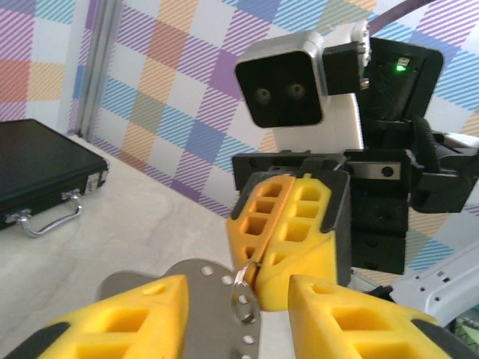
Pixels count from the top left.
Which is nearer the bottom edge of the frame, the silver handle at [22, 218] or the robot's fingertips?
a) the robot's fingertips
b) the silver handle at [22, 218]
a
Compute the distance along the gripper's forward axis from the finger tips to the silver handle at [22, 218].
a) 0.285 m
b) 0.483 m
a
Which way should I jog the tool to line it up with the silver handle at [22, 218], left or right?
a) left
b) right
a
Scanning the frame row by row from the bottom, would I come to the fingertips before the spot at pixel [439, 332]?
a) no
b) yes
a
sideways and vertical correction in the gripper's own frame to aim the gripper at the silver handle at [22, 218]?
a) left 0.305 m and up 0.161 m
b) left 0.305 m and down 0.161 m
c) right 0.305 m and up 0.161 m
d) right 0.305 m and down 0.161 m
b
